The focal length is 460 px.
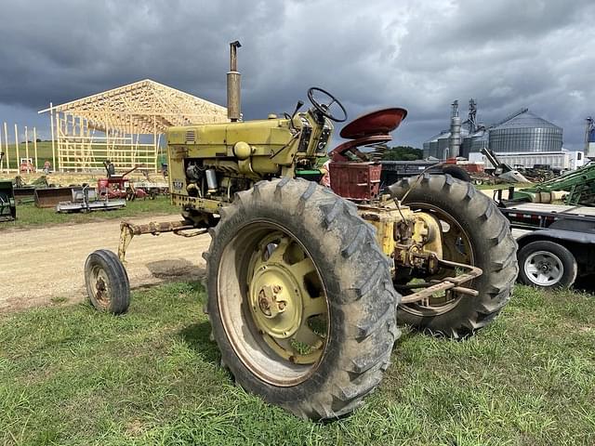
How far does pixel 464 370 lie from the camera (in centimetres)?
348

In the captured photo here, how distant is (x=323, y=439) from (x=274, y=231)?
1315 millimetres

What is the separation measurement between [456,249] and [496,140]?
63.4 metres

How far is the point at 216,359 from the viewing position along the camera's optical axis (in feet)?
11.8

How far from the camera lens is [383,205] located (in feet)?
12.6

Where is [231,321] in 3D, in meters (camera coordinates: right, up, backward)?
(-0.46, -0.68, -3.21)

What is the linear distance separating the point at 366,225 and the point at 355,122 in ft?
5.26

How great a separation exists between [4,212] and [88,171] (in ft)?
40.3

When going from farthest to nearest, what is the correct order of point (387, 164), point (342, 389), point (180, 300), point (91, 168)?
point (91, 168)
point (387, 164)
point (180, 300)
point (342, 389)

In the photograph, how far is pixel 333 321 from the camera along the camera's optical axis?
2.48 m

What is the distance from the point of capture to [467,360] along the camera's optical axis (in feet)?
11.9

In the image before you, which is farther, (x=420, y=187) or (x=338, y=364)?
(x=420, y=187)

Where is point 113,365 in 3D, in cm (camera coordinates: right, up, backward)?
(-140, -109, -352)

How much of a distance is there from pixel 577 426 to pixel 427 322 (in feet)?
4.66

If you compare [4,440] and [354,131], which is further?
[354,131]

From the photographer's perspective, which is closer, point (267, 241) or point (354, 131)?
point (267, 241)

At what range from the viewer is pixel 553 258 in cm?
578

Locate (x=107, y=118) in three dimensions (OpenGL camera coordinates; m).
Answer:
(-10.15, 5.58, -24.53)

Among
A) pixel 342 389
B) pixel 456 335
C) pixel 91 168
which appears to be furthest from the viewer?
pixel 91 168

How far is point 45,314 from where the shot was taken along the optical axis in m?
4.77

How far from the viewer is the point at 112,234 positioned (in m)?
10.2

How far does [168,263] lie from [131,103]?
65.0 ft

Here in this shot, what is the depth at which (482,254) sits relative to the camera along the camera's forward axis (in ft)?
12.2
